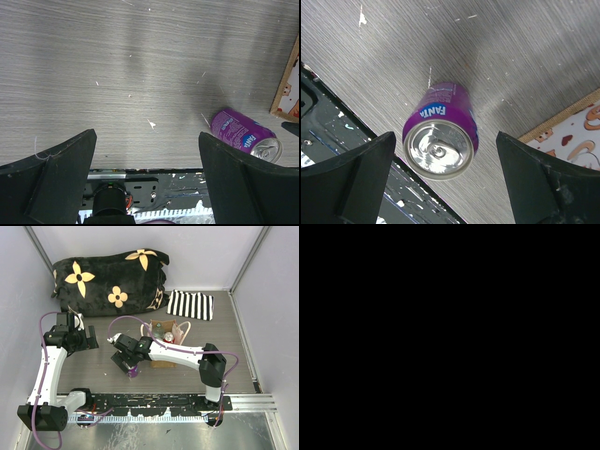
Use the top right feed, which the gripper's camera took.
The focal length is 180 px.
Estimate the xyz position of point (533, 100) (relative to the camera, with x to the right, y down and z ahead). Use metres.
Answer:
(0.110, -0.018, 0.237)

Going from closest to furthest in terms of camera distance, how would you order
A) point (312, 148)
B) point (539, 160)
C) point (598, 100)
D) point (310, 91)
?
point (539, 160) → point (598, 100) → point (310, 91) → point (312, 148)

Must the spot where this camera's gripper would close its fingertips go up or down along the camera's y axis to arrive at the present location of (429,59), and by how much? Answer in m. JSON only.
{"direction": "up", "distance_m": 0.085}

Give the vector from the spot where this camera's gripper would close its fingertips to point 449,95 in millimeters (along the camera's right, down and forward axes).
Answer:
(3, -35, 20)

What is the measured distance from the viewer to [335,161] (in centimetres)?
8.7

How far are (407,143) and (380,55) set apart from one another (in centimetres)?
14.0

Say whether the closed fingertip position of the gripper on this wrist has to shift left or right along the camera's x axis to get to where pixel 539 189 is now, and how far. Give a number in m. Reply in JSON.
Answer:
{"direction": "right", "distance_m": 0.043}

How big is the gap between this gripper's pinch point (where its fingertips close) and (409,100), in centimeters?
11.5

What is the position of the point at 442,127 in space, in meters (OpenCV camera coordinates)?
(-0.004, 0.010, 0.133)

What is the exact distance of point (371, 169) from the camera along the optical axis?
0.106 m

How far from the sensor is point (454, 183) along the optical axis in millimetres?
292

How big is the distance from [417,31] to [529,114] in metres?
0.177

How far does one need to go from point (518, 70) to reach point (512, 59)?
0.65 inches

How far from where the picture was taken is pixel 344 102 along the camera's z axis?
0.831 feet

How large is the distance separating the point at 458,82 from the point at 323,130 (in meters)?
0.210

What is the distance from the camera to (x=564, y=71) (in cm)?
22.2

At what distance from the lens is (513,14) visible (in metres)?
0.203

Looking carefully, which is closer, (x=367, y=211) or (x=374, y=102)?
(x=367, y=211)

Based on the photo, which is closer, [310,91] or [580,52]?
[580,52]

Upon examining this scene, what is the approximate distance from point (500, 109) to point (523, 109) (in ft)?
0.097

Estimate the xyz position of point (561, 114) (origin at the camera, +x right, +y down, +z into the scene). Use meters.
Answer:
(0.149, 0.001, 0.238)

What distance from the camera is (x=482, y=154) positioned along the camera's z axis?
0.270 m

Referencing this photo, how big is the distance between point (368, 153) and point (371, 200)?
1.13 inches

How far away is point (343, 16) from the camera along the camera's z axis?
8.43 inches

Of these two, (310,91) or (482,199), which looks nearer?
(310,91)

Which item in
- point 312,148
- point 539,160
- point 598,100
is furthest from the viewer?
point 312,148

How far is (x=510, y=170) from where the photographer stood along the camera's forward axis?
0.388ft
